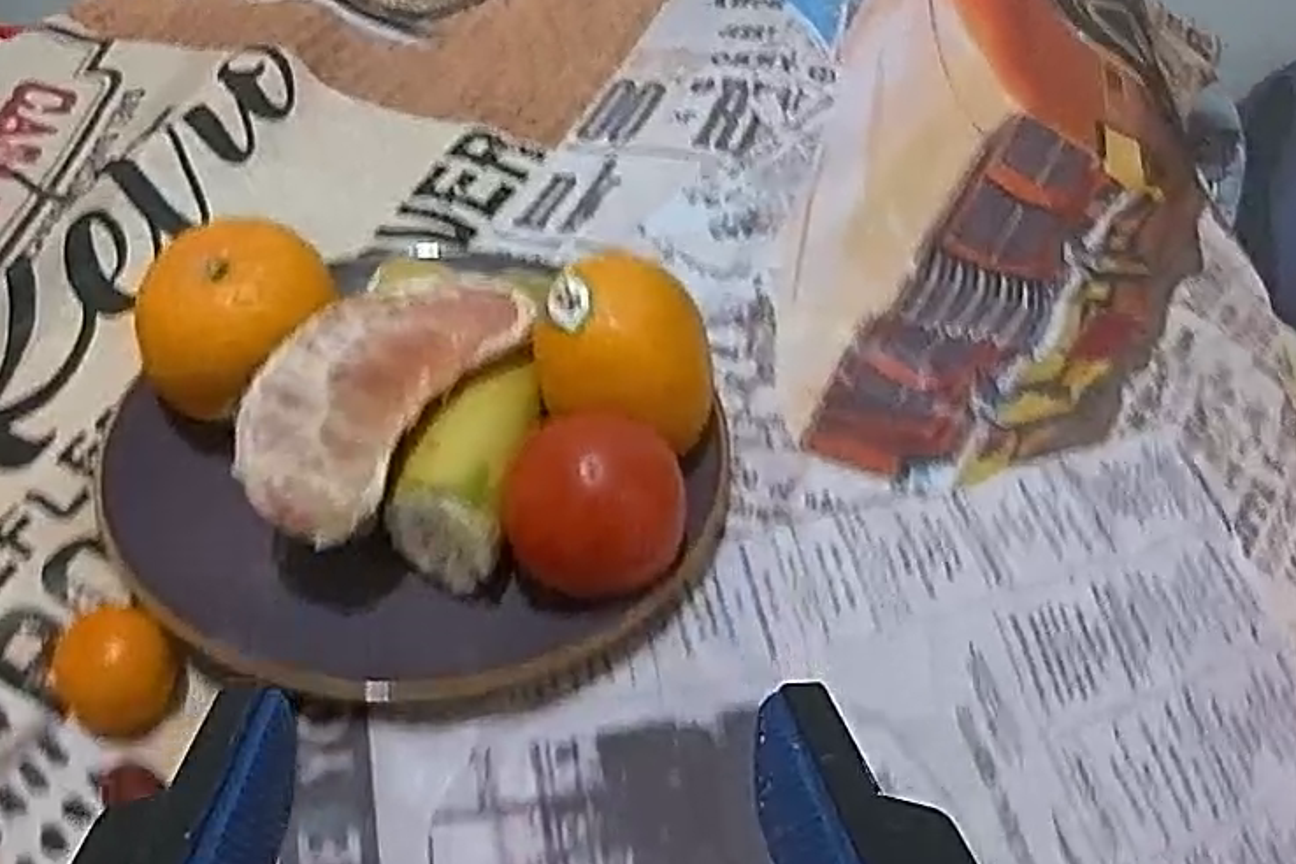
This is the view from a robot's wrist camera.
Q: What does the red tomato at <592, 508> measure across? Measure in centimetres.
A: 4.7 centimetres.
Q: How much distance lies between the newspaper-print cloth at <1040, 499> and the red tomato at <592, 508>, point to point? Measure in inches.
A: 6.2 inches.
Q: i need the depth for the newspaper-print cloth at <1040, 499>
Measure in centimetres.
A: 32.3 centimetres.
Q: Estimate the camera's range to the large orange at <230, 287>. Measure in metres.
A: 0.321 metres.
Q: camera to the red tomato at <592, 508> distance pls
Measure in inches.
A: 10.9 inches.
